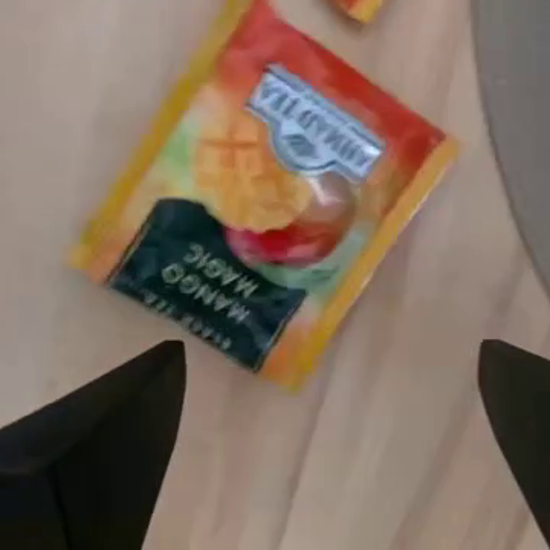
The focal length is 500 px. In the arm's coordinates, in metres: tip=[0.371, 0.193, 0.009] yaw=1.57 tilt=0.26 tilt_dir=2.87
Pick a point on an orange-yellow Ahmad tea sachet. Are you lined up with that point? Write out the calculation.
Orange-yellow Ahmad tea sachet: at (281, 174)
Where the gripper would land: (326, 347)
Error right in the image ≈ -0.011 m
Error up in the image ≈ 0.042 m
Image right, in the arm's axes = (cos(yaw), sin(yaw)) = (cos(1.57), sin(1.57)) = (0.001, 1.000)
Image up, in the arm's axes = (-sin(yaw), cos(yaw)) = (-1.000, 0.001)
Move = error right × image right + error up × image up = -0.011 × (0.001, 1.000) + 0.042 × (-1.000, 0.001) = (-0.042, -0.011) m
New position = tip + move = (0.371, 0.193) + (-0.042, -0.011) = (0.329, 0.182) m
Distance to move = √((-0.042)² + (-0.011)²) = 0.043 m
Lined up (within 0.02 m)? 0.043 ≥ 0.02, so no
